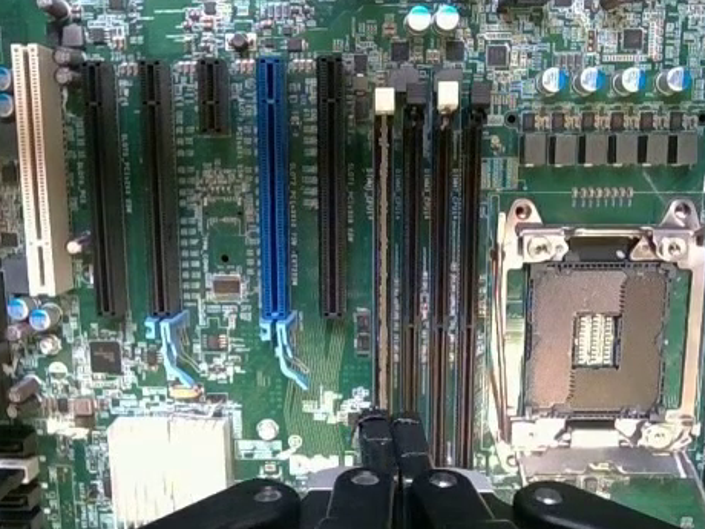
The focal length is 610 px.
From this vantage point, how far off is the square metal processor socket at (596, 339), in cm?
22.1 centimeters

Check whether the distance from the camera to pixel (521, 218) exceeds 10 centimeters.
yes

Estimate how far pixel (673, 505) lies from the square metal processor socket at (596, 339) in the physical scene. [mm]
72 millimeters

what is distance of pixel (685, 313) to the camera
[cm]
22.0 centimeters

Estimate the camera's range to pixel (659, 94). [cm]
20.8 centimeters

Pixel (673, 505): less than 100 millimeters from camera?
no

